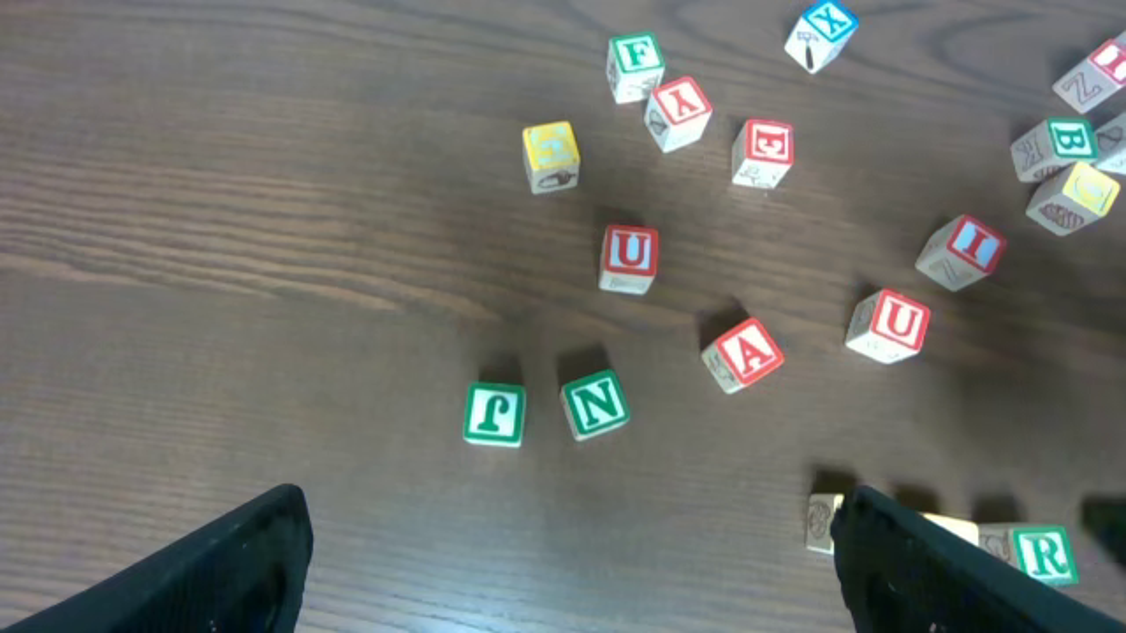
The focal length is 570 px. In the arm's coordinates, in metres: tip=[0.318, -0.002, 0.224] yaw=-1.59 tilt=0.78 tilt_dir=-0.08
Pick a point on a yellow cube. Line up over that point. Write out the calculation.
Yellow cube: pixel (548, 157)
Going straight down, the gripper lands at: (536, 511)
Gap right in the picture ~ 0.000 m
Gap up in the picture ~ 0.204 m
Picture right, in the arm's axes = (cos(yaw), sin(yaw)) = (cos(-1.59), sin(-1.59)) = (-0.019, -1.000)
Picture up, in the arm's axes = (-sin(yaw), cos(yaw)) = (1.000, -0.019)
Move = gap right * picture right + gap up * picture up = 0.000 * (-0.019, -1.000) + 0.204 * (1.000, -0.019) = (0.204, -0.004) m
New position = tip + move = (0.318, -0.002) + (0.204, -0.004) = (0.522, -0.006) m
Distance to move = sqrt(0.204**2 + (-0.004)**2) = 0.204 m
Lined up to begin with (within 0.02 m)? 0.204 >= 0.02, so no
